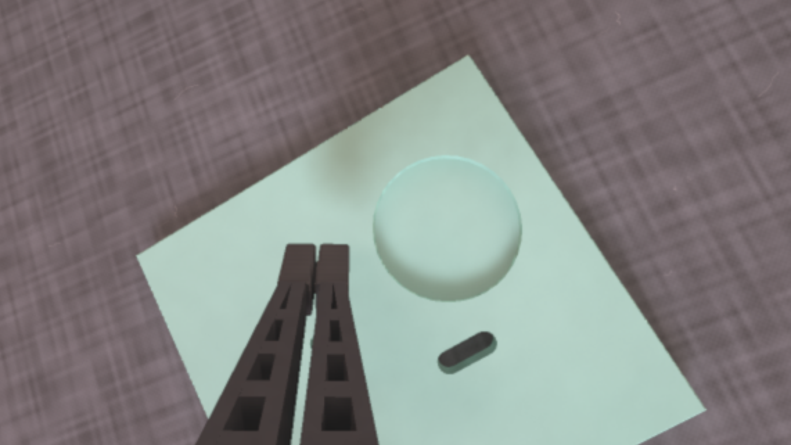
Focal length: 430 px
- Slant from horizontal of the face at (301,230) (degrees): 0 degrees
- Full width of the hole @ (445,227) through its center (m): 0.05 m
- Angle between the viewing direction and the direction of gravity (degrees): 7 degrees
